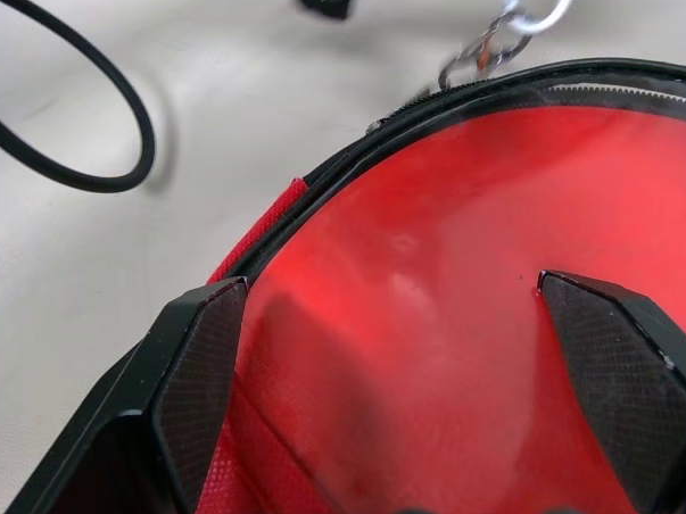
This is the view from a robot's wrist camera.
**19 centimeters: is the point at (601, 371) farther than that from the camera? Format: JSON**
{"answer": false}

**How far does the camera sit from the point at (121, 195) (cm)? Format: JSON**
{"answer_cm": 17.3}

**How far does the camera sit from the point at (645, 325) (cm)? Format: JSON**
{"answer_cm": 7.0}

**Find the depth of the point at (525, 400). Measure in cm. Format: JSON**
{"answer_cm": 9.6}

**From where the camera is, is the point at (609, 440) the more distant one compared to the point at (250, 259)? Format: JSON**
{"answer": false}

